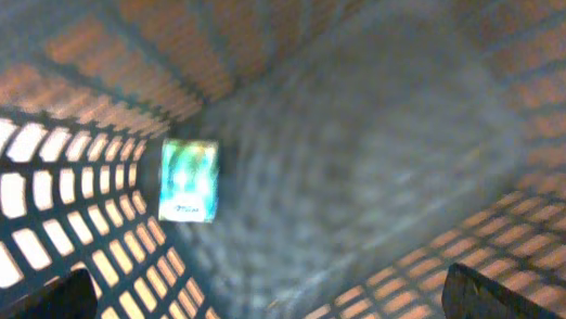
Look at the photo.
The distance between the camera and the spot at column 155, row 281 comes out to 28.3 cm.
In this image, the depth of the spot at column 155, row 131 is roughly 31.7 cm.
The spot at column 121, row 65 appears at a camera distance of 18.1 cm.
The estimated depth of the spot at column 1, row 68 from the camera is 13.1 cm.
The estimated depth of the spot at column 437, row 60 from the camera is 35.9 cm.
The estimated depth of the spot at column 165, row 8 from the camera is 16.0 cm.
Seen from the camera, the spot at column 14, row 61 lies at a depth of 13.2 cm.
The distance separating the spot at column 14, row 61 and the spot at column 437, row 60 is roughly 35.0 cm.
